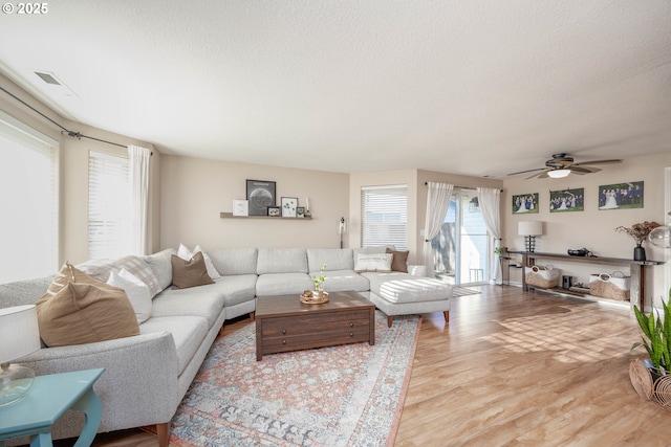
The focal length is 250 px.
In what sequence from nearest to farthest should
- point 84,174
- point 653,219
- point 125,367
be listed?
point 125,367, point 84,174, point 653,219

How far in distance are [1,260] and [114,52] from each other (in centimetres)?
185

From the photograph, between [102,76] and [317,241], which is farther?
[317,241]

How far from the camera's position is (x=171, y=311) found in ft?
7.23

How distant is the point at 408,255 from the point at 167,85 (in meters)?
4.08

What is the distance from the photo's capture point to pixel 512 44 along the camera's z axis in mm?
1494

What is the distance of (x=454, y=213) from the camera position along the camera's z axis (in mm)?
5371

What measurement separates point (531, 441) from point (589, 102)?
8.76 feet

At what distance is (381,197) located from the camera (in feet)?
16.3

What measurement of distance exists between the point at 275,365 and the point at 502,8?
2.86 meters

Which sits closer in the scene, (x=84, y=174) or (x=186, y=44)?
(x=186, y=44)

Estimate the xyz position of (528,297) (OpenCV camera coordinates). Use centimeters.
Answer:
(350, 135, 452)

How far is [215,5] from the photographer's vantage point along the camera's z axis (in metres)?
1.27

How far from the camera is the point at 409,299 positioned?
309 cm

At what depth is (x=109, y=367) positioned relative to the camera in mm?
1291

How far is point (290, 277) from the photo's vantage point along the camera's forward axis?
3.58 meters

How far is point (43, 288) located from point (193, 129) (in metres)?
2.05

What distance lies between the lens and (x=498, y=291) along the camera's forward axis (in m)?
4.94

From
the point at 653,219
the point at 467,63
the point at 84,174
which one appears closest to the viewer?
the point at 467,63

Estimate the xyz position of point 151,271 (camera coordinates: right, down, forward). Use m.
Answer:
(-1.99, 0.52, 2.70)

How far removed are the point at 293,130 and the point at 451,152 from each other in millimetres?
2356

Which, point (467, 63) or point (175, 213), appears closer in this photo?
point (467, 63)

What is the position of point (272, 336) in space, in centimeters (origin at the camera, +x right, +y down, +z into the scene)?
(-59, 105, 232)
